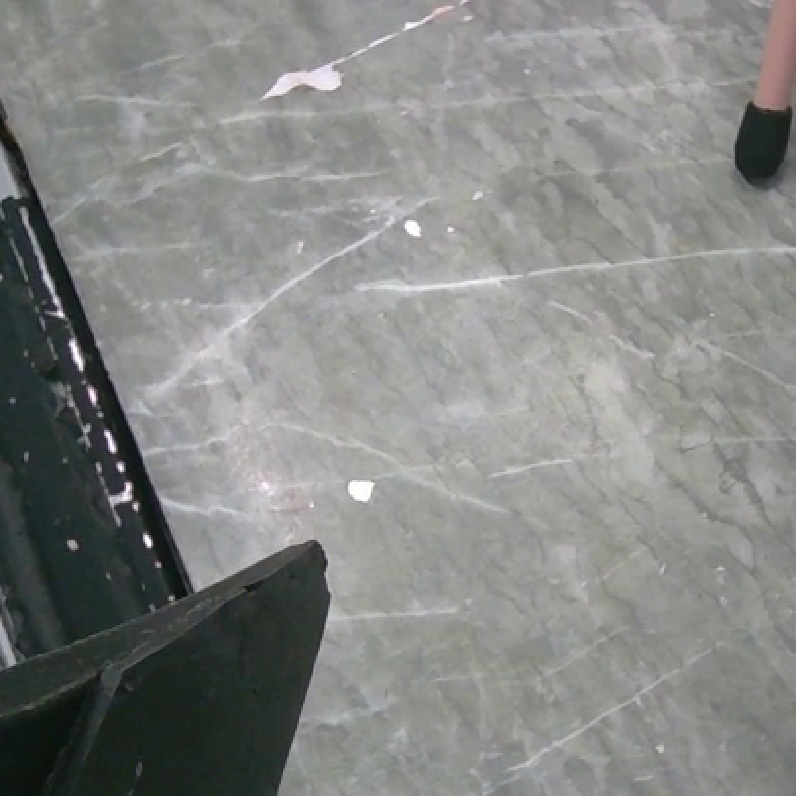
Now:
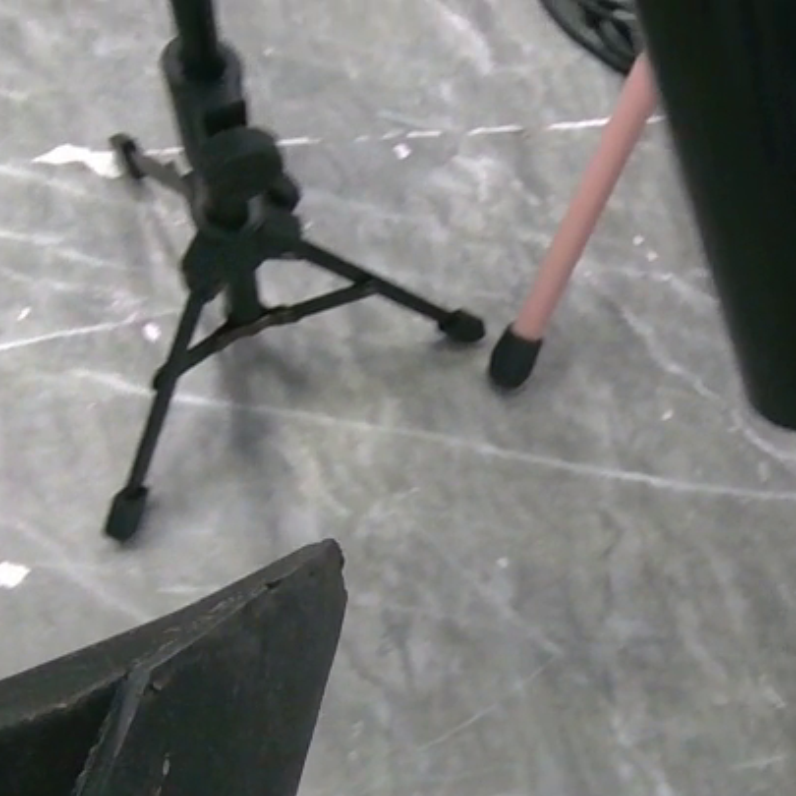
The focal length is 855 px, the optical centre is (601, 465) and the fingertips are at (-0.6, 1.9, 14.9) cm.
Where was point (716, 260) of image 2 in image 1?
out of view
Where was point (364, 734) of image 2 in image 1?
[730, 576]
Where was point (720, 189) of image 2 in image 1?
out of view
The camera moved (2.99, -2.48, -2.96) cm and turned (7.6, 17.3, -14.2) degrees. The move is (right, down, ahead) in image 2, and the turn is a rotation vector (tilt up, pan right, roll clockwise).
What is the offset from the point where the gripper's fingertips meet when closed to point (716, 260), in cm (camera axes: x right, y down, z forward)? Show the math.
Match in image 1: out of view, so can't triangulate
Estimated depth ≈ 17.0 cm
Right of the camera = (x - centre x) · depth / focal length = (716 - 601) · 17.0 / 855 = 2.3 cm
Down from the camera = (y - centre y) · depth / focal length = (260 - 465) · 17.0 / 855 = -4.1 cm
Offset = (right, down, depth) - fingertips = (2.3, -4.1, 17.0) - (-0.6, 1.9, 14.9) = (2.9, -6.0, 2.1) cm
Would the fingertips close on that exact spot? no
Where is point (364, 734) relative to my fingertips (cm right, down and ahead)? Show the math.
Match in image 1: (730, 576)
Lens distortion: small
Corrected for the turn = (730, 576) rotated by (-7.6, -17.3, 14.2) degrees = (425, 692)
Parallax in x = 425 - 364 = 61 px
Pixels from centre = 425 - 601 = -176 px
Depth = (focal length · move right - pixels from centre · move ahead) / parallax = (855 · 2.99 - (-176) · (-2.96)) / 61 = (2556.45 - 520.96) / 61 = 2035.49 / 61 = 33.4 cm
Right of the camera = (x - centre x) · depth / focal length = (364 - 601) · 33.4 / 855 = -9.3 cm
Down from the camera = (y - centre y) · depth / focal length = (734 - 465) · 33.4 / 855 = 10.5 cm
Offset = (right, down, depth) - fingertips = (-9.3, 10.5, 33.4) - (-0.6, 1.9, 14.9) = (-8.7, 8.6, 18.5) cm
Would the fingertips close on that exact spot? no
